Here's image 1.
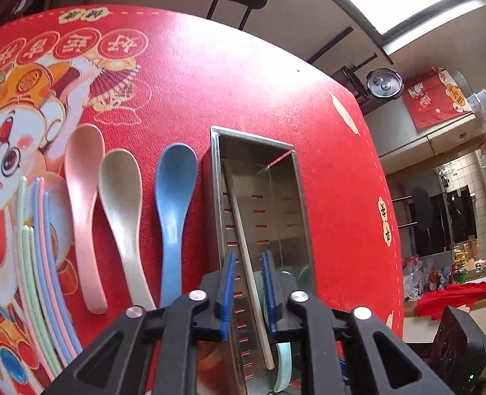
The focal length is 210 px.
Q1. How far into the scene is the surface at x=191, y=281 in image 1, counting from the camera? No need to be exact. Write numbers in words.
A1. Sixteen centimetres.

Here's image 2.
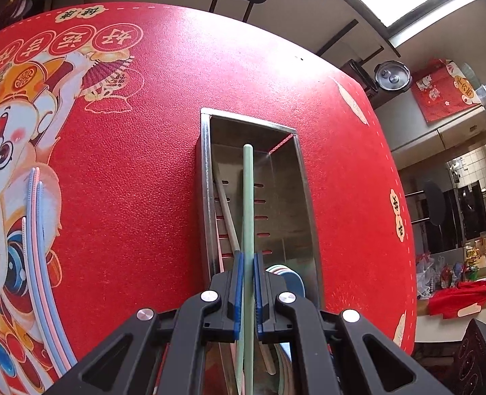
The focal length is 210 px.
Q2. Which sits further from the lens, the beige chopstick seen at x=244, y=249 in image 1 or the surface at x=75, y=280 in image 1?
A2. The beige chopstick seen at x=244, y=249 in image 1.

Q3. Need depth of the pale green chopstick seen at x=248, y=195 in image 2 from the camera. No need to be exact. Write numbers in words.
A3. Fourteen centimetres.

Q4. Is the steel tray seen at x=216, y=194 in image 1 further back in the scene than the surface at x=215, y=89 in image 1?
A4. No.

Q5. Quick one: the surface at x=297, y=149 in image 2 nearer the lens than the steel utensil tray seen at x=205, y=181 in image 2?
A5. No.

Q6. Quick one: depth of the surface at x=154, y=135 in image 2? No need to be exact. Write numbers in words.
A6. Seventeen centimetres.

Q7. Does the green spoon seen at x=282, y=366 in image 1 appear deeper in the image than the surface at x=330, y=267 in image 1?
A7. No.

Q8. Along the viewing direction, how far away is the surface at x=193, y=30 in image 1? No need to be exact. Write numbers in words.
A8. Twenty-six centimetres.

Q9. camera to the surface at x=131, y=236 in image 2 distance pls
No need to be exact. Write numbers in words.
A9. Fourteen centimetres.

